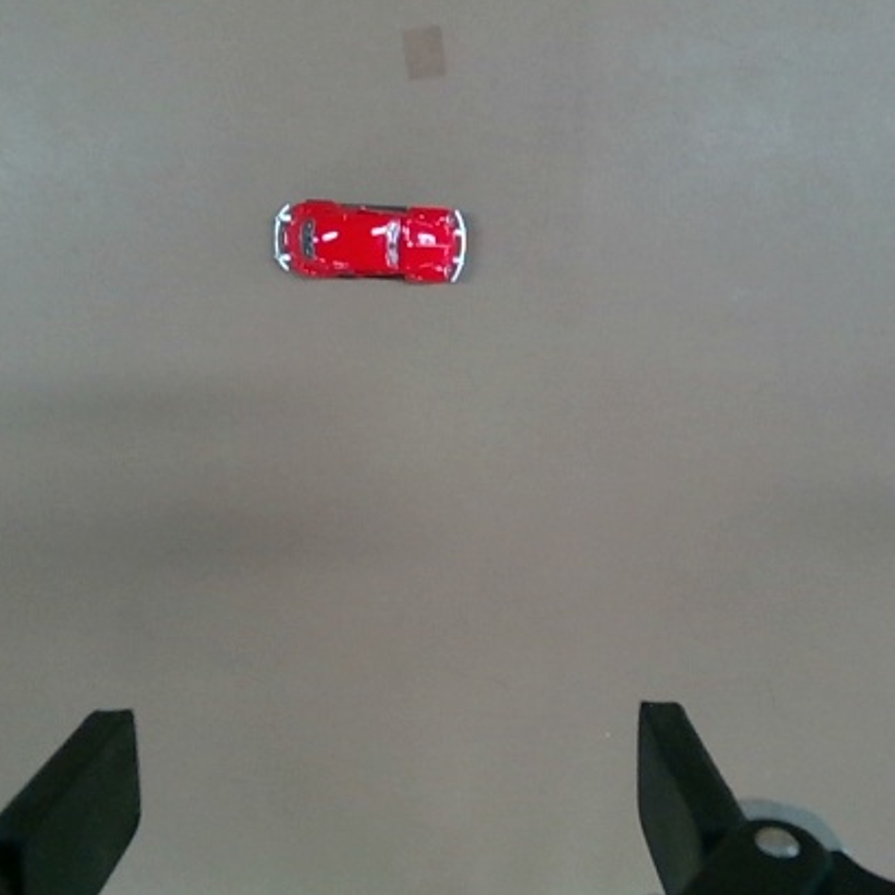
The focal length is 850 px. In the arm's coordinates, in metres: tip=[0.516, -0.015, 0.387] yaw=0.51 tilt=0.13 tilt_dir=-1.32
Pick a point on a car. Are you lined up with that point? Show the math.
Car: at (324, 239)
Going straight down, the gripper lands at: (450, 369)
Error right in the picture ≈ -0.072 m
Error up in the picture ≈ 0.085 m
Picture right, in the arm's axes = (cos(yaw), sin(yaw)) = (cos(0.51), sin(0.51)) = (0.873, 0.488)
Picture up, in the arm's axes = (-sin(yaw), cos(yaw)) = (-0.488, 0.873)
Move = error right × picture right + error up × picture up = -0.072 × (0.873, 0.488) + 0.085 × (-0.488, 0.873) = (-0.104, 0.039) m
New position = tip + move = (0.516, -0.015) + (-0.104, 0.039) = (0.412, 0.024) m
Distance to move = √((-0.104)² + 0.039²) = 0.111 m
Lined up (within 0.02 m)? 0.111 ≥ 0.02, so no
